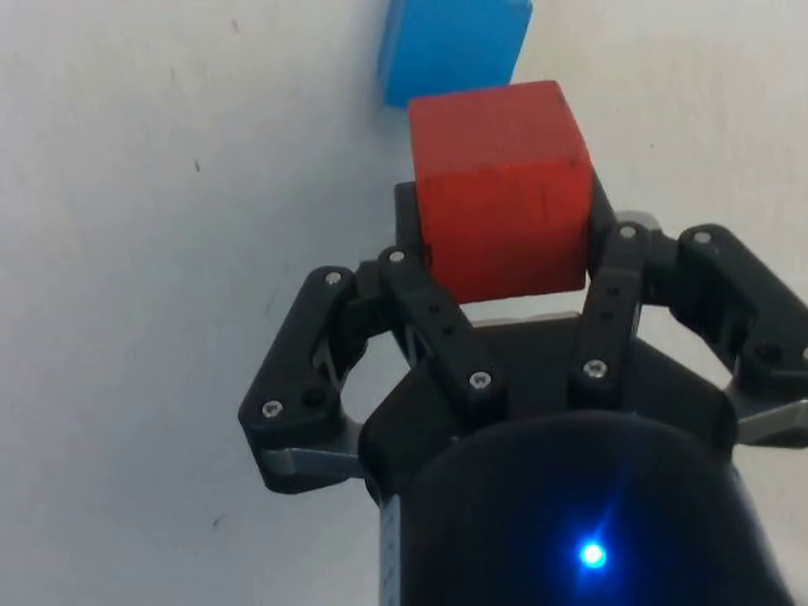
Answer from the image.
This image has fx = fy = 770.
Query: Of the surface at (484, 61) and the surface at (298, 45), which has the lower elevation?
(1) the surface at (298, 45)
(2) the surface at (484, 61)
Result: (1) the surface at (298, 45)
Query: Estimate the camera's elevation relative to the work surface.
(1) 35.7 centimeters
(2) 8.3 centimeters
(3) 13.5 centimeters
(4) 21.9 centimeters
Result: (1) 35.7 centimeters
